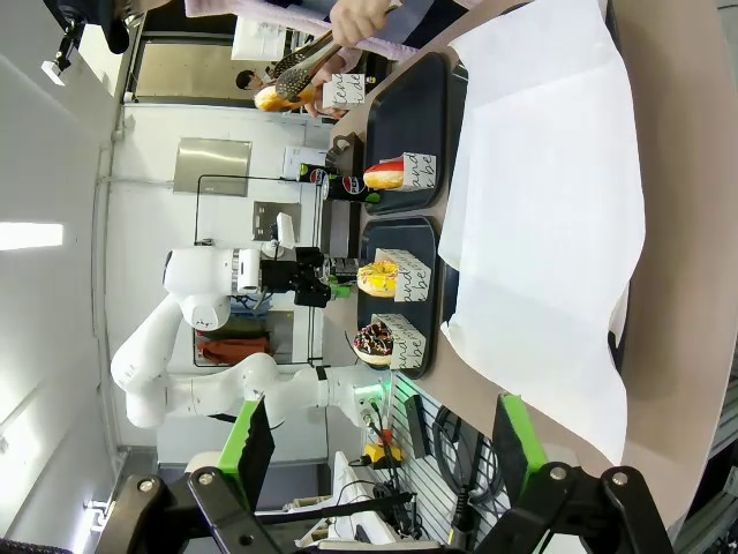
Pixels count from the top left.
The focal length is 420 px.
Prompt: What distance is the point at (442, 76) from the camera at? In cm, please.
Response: It's roughly 55.2 centimeters from the lens.

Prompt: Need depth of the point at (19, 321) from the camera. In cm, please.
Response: 227.8 centimeters, roughly.

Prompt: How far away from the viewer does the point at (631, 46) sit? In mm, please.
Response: Estimated at 260 millimeters.

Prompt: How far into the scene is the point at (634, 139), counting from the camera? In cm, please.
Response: The depth is 25.7 centimeters.

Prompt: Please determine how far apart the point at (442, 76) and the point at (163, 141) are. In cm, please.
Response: 437.3 centimeters or so.

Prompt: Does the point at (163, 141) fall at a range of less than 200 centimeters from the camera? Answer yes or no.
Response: no

